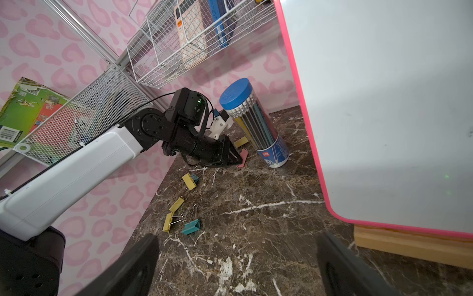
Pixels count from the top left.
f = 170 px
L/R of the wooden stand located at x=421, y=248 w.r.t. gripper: right
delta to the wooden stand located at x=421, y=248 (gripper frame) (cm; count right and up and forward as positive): [19.2, -7.4, 4.8]
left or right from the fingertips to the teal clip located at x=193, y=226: left
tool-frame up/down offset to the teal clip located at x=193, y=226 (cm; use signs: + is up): -28.3
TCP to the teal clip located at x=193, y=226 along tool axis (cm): 24.5
